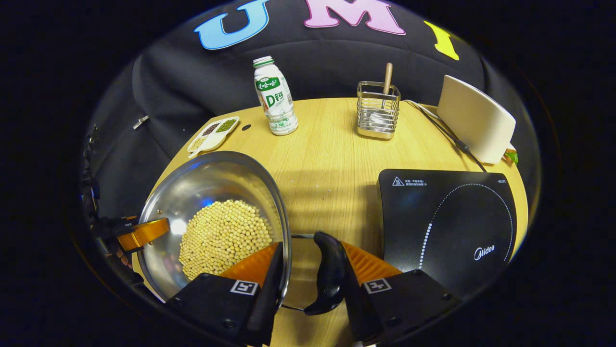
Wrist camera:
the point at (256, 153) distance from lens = 0.32 m.
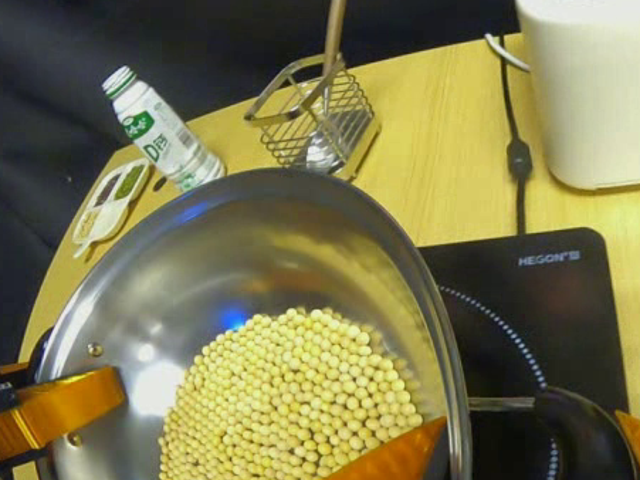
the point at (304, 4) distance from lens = 0.66 m.
